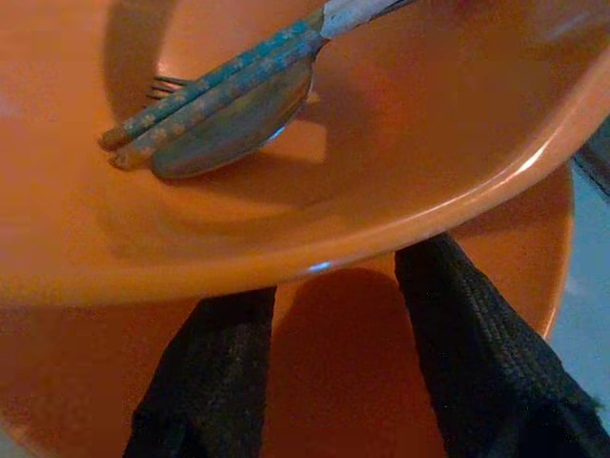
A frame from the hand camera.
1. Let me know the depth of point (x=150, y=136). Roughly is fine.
12cm
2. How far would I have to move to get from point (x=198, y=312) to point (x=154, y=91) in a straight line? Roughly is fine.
10cm
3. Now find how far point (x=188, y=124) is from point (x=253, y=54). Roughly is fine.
3cm
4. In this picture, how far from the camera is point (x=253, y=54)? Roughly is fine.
12cm
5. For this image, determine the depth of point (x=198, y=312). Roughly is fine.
7cm
